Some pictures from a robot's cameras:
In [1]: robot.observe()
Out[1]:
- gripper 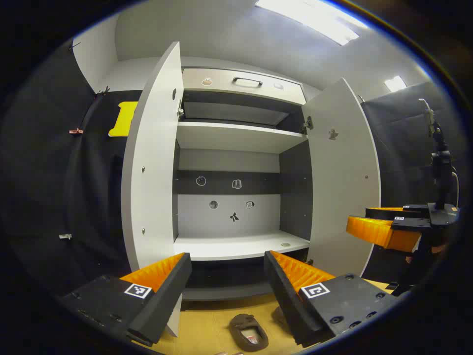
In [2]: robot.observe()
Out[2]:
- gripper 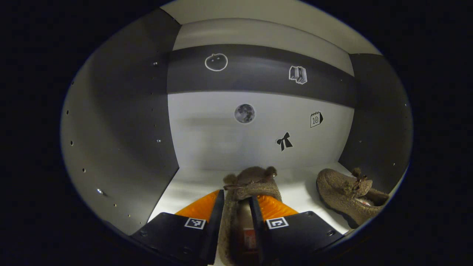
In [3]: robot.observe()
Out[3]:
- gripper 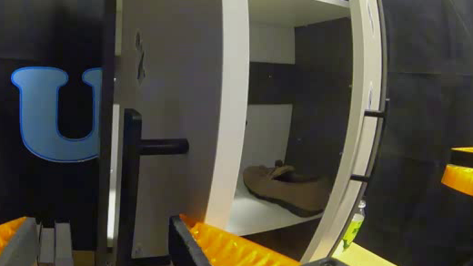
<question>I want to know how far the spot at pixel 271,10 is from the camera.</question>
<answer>In camera coordinates, the spot at pixel 271,10 has a depth of 59.2 centimeters.</answer>
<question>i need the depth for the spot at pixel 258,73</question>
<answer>The camera sees the spot at pixel 258,73 at a depth of 74.4 centimeters.</answer>
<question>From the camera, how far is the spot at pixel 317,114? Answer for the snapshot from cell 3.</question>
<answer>The spot at pixel 317,114 lies at roughly 73.5 centimeters from the camera.</answer>
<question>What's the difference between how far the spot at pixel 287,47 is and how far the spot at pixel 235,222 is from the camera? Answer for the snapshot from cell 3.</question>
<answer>Along the optical axis, the spot at pixel 287,47 lies beyond the spot at pixel 235,222 by 24.2 centimeters.</answer>
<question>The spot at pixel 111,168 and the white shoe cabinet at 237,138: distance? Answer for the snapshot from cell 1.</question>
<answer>The 3D distance between the spot at pixel 111,168 and the white shoe cabinet at 237,138 comes to 79.0 centimeters.</answer>
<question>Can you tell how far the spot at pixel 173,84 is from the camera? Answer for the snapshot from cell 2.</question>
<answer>The picture puts the spot at pixel 173,84 at a depth of 19.7 centimeters.</answer>
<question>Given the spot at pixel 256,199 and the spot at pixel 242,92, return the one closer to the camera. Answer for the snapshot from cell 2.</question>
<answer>Of the spot at pixel 256,199 and the spot at pixel 242,92, the lower depth value goes to the spot at pixel 256,199.</answer>
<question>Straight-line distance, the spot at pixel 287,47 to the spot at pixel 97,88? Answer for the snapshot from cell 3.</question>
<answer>The distance of the spot at pixel 287,47 from the spot at pixel 97,88 is about 59.5 centimeters.</answer>
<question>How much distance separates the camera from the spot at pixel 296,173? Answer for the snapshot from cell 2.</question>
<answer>The spot at pixel 296,173 sits 26.4 centimeters from the camera.</answer>
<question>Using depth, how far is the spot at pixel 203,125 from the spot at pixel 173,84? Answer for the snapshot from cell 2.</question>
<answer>The distance of the spot at pixel 203,125 from the spot at pixel 173,84 is about 12.1 centimeters.</answer>
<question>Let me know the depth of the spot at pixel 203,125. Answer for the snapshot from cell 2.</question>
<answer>Seen from the camera, the spot at pixel 203,125 lies at a depth of 23.5 centimeters.</answer>
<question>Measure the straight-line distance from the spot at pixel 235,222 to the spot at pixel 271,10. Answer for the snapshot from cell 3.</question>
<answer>The Euclidean distance from the spot at pixel 235,222 to the spot at pixel 271,10 measures 48.6 centimeters.</answer>
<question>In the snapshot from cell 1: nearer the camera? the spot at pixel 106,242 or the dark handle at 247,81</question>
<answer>Out of the spot at pixel 106,242 and the dark handle at 247,81, closest to the camera is the dark handle at 247,81.</answer>
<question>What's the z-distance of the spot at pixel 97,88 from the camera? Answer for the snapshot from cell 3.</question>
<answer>The spot at pixel 97,88 has a depth from the camera of 82.4 centimeters.</answer>
